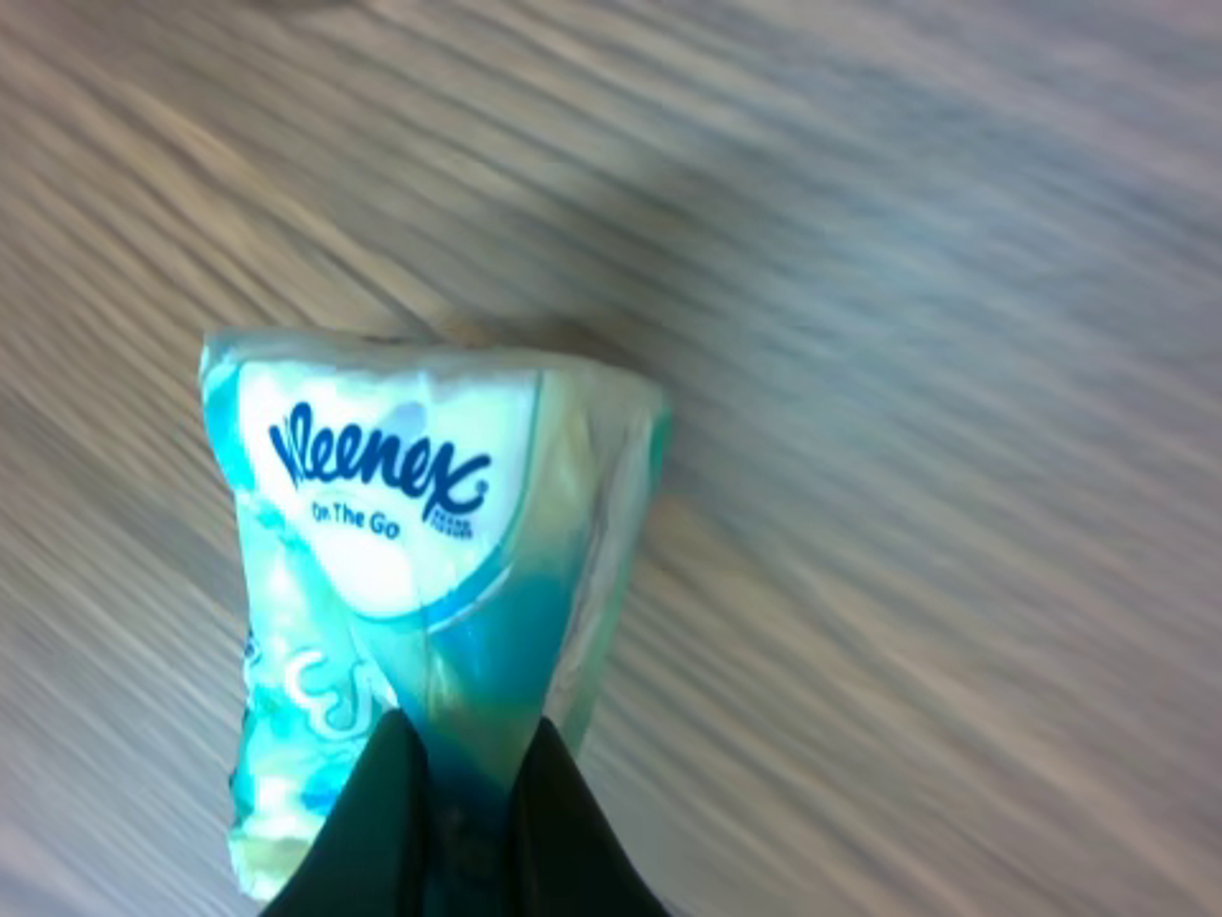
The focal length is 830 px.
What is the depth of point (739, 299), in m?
0.150
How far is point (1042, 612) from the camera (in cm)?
14.7
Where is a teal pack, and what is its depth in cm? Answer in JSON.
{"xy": [439, 469], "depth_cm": 8.4}
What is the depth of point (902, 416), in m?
0.147
